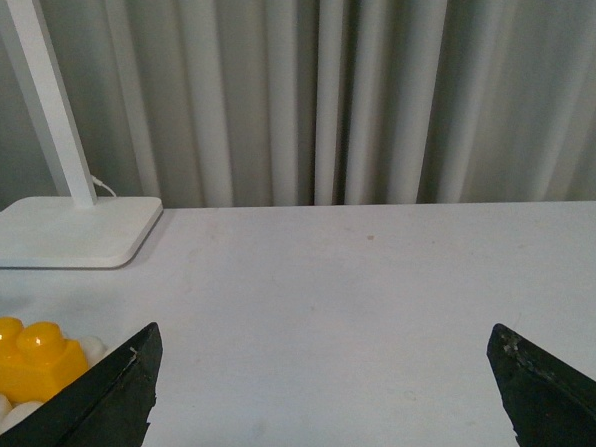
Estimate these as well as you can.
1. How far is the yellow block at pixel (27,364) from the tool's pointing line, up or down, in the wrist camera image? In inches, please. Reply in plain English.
Viewed through the wrist-mounted camera, the yellow block at pixel (27,364) is displaced vertically from the gripper's boresight by 4.7 inches down.
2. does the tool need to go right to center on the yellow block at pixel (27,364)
Nope.
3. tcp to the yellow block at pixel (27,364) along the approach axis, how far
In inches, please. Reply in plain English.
Only counting the approach direction, the yellow block at pixel (27,364) is forward of the fingertip plane by 3.9 inches.
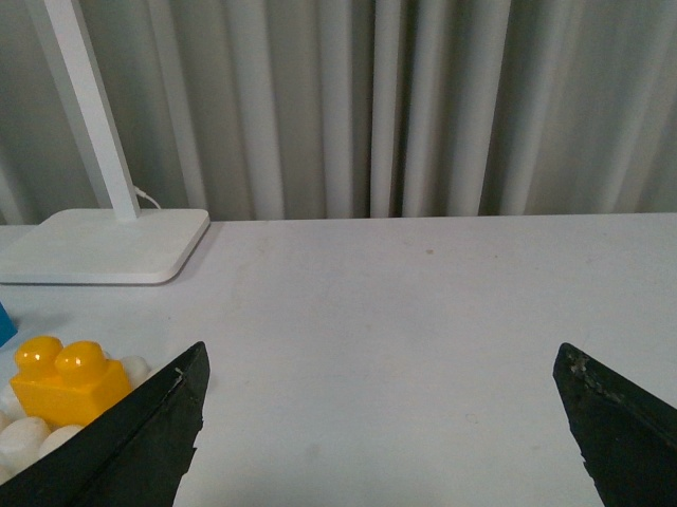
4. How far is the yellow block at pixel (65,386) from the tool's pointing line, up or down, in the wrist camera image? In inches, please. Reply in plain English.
Viewed through the wrist-mounted camera, the yellow block at pixel (65,386) is displaced vertically from the gripper's boresight by 4.7 inches down.
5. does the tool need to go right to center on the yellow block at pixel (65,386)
Nope.
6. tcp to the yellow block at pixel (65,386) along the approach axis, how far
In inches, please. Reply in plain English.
Only counting the approach direction, the yellow block at pixel (65,386) is forward of the fingertip plane by 3.9 inches.
